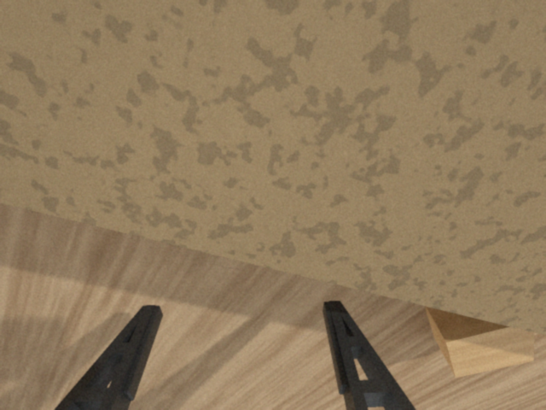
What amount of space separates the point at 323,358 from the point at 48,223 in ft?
0.496

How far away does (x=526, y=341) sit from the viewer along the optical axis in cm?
11.4

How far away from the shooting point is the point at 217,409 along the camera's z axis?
0.632ft

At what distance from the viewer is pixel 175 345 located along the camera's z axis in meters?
0.150

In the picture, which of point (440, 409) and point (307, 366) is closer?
point (307, 366)

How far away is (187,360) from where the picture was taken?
0.158 metres

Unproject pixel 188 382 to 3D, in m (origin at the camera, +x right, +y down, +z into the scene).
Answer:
(-0.053, 0.111, 0.172)

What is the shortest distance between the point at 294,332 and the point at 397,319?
0.174ft

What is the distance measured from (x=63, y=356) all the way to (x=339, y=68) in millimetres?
202

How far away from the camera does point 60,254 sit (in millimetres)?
114

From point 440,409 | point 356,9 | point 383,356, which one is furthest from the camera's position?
point 440,409

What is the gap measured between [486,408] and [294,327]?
170 mm

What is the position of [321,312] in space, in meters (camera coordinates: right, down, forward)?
(0.024, 0.053, 0.135)

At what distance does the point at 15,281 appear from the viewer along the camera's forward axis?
0.122 metres

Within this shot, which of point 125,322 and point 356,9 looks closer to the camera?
point 356,9

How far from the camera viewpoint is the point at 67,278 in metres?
0.121

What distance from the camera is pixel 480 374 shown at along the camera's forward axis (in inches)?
6.61
